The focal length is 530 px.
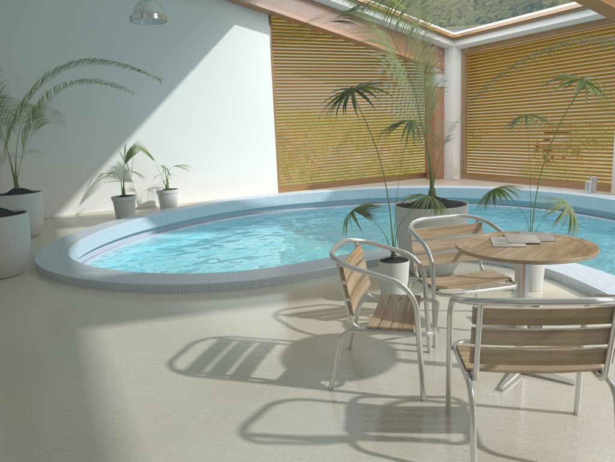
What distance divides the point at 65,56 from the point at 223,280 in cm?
669

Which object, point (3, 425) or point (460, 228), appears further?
point (460, 228)

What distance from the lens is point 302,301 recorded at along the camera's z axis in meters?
4.33

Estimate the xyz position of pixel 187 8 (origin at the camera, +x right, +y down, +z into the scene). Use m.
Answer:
(-2.27, -4.20, 10.09)

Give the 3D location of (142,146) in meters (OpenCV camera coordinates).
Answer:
(-3.14, -1.60, 10.09)

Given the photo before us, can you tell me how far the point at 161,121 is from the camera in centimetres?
1019

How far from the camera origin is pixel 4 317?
168 inches

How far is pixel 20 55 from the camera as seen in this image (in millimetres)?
8993

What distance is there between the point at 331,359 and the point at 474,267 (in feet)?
7.80

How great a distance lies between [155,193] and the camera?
1033 cm

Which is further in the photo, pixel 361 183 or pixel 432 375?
pixel 361 183

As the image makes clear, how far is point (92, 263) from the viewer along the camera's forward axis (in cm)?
705

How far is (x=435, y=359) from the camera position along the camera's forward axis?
10.3ft

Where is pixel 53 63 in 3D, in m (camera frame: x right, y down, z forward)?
(-4.41, -2.90, 9.22)

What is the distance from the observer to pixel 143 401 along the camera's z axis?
281 cm

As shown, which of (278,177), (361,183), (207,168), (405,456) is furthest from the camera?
(361,183)

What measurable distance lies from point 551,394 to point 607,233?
5.64 metres

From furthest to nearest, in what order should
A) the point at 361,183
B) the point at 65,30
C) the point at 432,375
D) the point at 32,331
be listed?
the point at 361,183
the point at 65,30
the point at 32,331
the point at 432,375

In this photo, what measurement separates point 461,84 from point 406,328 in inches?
433

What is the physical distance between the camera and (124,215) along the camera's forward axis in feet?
29.9

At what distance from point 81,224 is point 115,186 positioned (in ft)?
4.96

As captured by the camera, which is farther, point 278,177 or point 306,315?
point 278,177

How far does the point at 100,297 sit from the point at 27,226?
156cm
